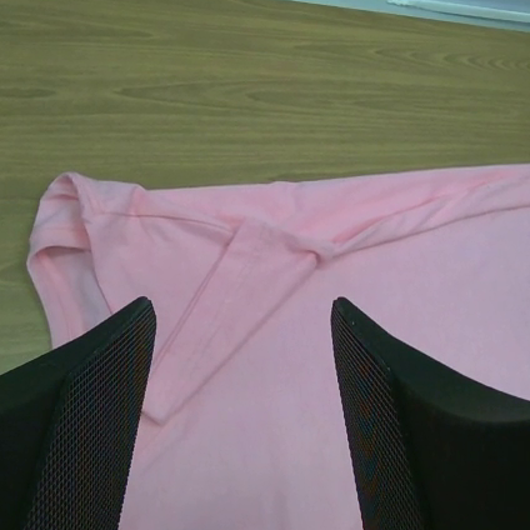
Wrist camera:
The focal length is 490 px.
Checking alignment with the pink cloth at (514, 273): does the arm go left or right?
Right.
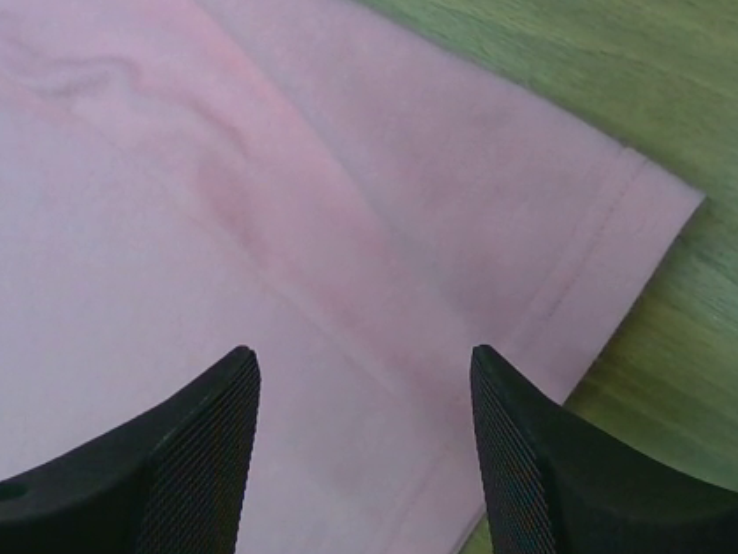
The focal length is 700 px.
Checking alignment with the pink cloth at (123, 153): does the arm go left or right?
Left.
